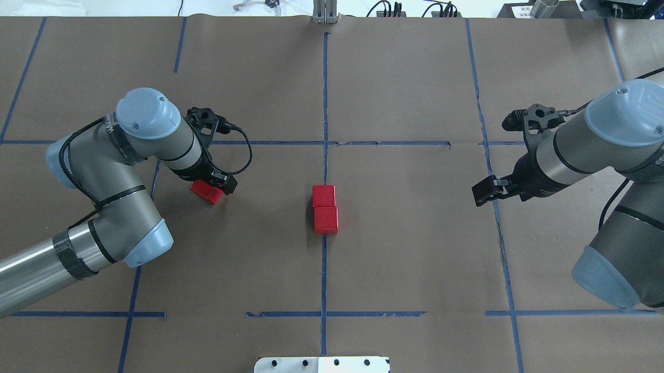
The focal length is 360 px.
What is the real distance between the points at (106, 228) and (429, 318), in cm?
61.7
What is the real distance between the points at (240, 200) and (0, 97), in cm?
69.9
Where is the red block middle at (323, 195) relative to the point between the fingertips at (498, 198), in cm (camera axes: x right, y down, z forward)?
-33.7, -0.4, 10.4
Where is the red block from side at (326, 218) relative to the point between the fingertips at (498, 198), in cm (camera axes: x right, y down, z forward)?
-33.1, 4.5, 8.8
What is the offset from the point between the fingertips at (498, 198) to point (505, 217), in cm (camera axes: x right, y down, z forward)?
7.8, 4.7, 13.8
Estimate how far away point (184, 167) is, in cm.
64.6
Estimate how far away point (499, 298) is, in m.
0.77
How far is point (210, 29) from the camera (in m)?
1.02
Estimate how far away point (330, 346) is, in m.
0.73
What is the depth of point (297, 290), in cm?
77.1
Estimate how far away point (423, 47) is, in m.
1.00
